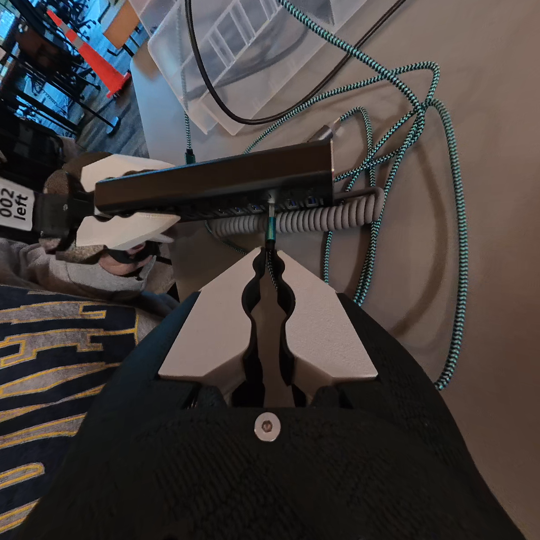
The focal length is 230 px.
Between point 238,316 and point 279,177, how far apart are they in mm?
80

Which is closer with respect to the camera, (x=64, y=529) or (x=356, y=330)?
(x=64, y=529)

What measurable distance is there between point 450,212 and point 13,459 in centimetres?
33.1

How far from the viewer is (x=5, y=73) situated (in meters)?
2.816

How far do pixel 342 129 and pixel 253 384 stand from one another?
21.1 centimetres

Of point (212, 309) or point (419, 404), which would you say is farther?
point (212, 309)

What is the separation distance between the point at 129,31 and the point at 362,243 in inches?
26.59

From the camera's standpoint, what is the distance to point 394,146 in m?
0.158

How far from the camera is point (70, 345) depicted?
22.8cm

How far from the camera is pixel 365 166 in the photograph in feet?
0.528

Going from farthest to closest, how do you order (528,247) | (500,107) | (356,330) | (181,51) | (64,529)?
(181,51), (500,107), (528,247), (356,330), (64,529)

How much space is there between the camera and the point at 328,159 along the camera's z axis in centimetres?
11.7

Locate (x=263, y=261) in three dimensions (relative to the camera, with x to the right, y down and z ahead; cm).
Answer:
(-0.3, -0.5, 12.5)

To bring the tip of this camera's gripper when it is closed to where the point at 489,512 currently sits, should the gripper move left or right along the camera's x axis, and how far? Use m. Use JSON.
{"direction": "right", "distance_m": 0.041}

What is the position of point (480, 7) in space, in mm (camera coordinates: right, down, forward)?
(141, -175, 151)

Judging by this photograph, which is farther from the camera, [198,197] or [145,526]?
[198,197]

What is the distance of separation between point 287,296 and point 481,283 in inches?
4.09

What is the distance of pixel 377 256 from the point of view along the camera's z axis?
147 mm

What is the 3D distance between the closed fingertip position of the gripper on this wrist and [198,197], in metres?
0.056

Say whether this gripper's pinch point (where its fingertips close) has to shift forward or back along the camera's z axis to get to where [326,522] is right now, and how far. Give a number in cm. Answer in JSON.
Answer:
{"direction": "back", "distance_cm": 11.5}

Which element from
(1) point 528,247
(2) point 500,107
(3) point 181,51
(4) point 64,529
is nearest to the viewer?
(4) point 64,529

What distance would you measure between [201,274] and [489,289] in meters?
0.211

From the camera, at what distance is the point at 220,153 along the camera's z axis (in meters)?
0.258

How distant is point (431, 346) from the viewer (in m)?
0.122

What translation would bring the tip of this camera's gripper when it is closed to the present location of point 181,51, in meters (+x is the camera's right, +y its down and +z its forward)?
(-0.067, -0.152, 0.018)

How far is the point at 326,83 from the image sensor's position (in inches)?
7.87

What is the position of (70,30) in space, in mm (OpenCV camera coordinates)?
(-2026, -2428, 2296)
